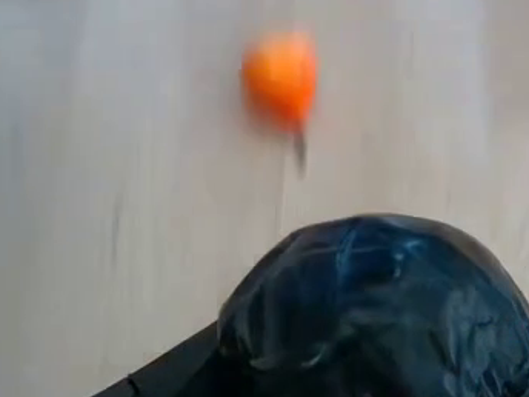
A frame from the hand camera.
As far as I can tell, the small orange fruit located at (279, 73) is 0.198 meters from the camera.
The span of the small orange fruit located at (279, 73) from edge to edge is 0.030 meters.
